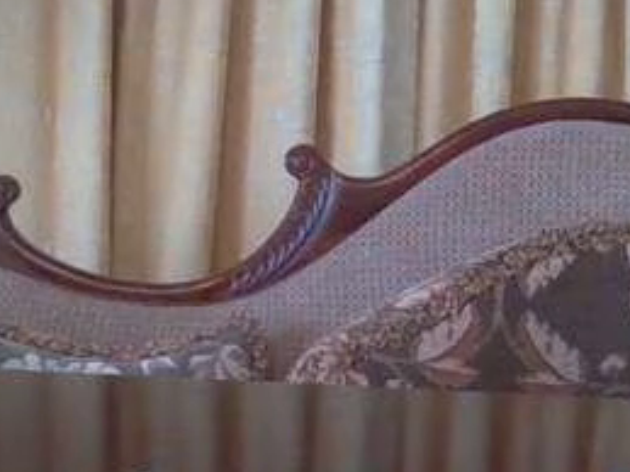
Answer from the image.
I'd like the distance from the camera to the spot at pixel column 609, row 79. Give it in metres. 2.27
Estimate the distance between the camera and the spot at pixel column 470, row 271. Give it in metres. 1.50
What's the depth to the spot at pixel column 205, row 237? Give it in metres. 2.29
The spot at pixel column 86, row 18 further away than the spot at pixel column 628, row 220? yes
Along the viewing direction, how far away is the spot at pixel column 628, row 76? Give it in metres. 2.27
